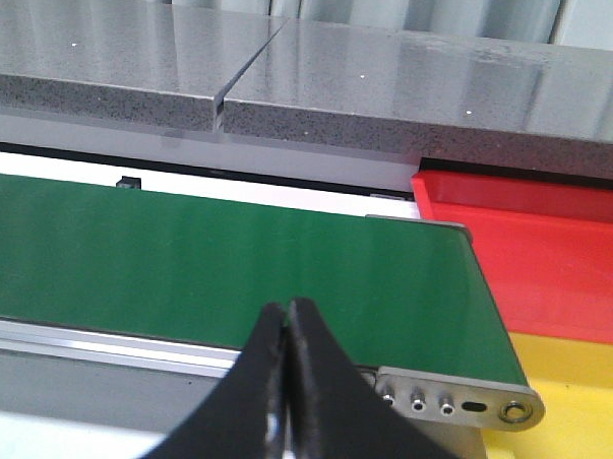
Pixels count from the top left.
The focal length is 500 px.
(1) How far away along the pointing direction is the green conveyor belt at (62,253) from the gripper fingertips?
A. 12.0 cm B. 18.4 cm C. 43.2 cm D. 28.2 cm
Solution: B
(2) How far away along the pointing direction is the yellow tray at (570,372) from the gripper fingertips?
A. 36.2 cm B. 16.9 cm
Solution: B
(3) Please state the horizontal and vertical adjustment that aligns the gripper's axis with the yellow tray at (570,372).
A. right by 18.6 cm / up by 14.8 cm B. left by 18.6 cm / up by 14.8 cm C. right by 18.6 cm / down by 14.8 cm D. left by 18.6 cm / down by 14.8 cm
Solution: C
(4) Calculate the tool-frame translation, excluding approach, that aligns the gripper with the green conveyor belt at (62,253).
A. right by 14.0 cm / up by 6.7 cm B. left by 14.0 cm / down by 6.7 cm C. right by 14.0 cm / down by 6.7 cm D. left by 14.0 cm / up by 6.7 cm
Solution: B
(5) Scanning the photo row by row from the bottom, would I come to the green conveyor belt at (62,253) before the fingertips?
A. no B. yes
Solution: A
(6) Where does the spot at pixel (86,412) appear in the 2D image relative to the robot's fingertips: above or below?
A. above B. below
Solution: B
